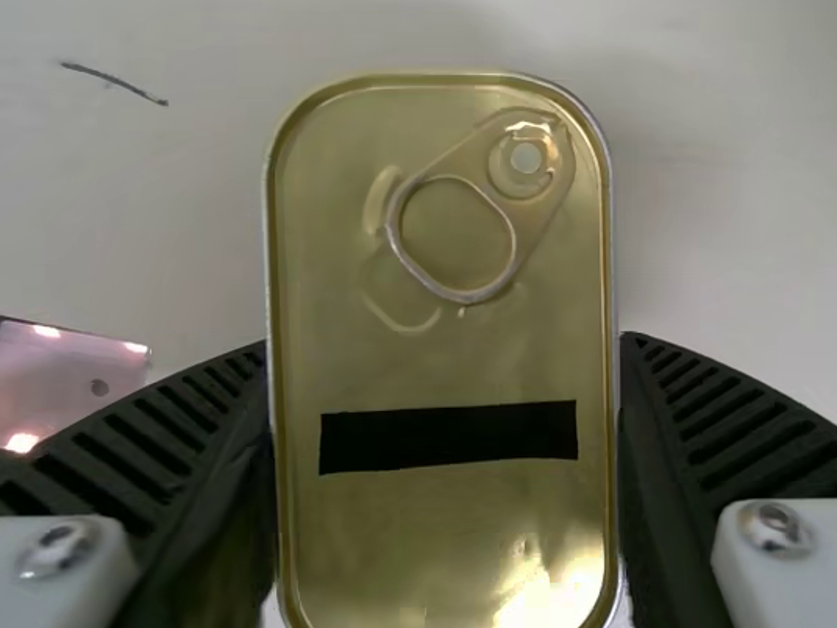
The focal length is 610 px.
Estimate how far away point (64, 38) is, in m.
0.13
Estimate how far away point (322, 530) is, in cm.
9.8
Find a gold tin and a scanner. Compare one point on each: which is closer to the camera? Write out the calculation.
Gold tin: pixel (445, 533), depth: about 9.9 cm
Scanner: pixel (72, 375), depth: about 13.4 cm
Depths: 9.9 < 13.4
Answer: gold tin
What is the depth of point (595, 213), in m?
0.10
